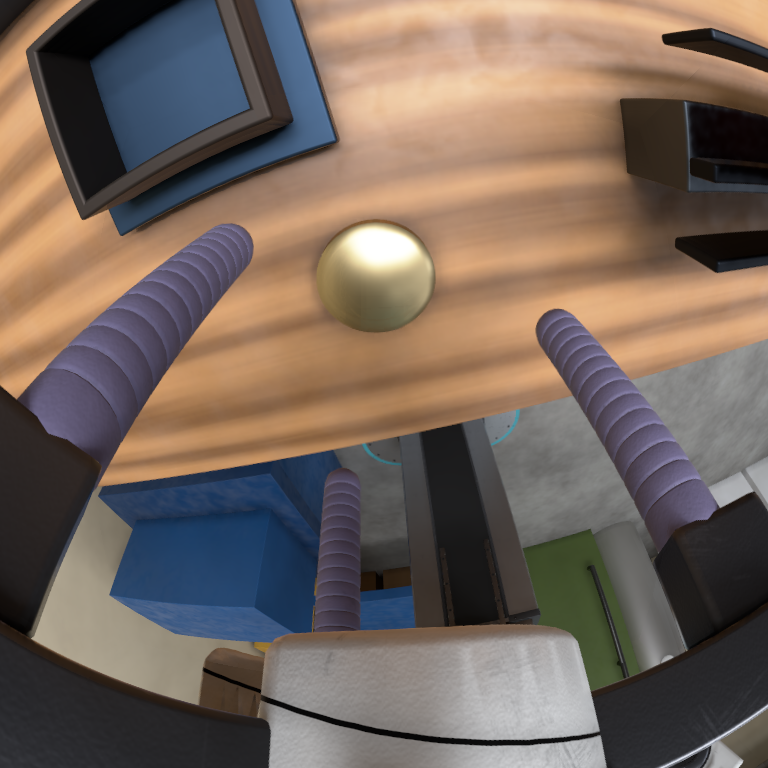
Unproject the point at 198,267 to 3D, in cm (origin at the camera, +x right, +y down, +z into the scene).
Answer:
(-4.1, -2.6, 7.4)

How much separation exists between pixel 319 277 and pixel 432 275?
65 mm

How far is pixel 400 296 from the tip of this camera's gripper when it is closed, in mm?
88

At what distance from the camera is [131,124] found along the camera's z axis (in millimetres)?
137

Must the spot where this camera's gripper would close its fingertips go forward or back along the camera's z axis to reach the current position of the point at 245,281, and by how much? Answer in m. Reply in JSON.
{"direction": "forward", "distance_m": 0.080}

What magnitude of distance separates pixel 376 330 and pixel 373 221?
0.07 meters

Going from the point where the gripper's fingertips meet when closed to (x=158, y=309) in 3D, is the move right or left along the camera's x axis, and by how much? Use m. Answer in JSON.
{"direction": "left", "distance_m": 0.038}

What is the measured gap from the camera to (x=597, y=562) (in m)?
1.92

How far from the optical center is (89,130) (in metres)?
0.12

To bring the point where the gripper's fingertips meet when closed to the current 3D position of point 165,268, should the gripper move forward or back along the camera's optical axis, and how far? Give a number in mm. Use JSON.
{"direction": "back", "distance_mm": 73}

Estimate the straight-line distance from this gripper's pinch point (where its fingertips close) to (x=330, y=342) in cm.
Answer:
11.6

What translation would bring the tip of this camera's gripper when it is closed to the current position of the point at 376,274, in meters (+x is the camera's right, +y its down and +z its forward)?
(-0.002, -0.053, 0.067)

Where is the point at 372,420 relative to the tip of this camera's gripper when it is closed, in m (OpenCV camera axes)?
(-0.007, 0.038, 0.153)

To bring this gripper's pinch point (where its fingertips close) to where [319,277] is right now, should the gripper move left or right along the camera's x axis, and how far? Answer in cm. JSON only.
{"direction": "left", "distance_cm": 3.5}

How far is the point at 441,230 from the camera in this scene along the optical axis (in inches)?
8.12

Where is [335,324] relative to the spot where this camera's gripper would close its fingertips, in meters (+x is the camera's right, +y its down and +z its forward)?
(-0.030, -0.029, 0.101)

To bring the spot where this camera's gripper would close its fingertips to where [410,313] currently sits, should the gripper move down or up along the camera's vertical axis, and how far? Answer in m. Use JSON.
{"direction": "up", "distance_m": 0.033}

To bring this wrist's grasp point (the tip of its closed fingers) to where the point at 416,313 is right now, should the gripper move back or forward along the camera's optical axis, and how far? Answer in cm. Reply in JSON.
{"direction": "forward", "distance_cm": 8.5}

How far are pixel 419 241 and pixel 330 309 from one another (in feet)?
0.22

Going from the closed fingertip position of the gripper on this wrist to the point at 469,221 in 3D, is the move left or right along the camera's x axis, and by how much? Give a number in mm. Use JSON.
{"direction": "right", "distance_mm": 52}
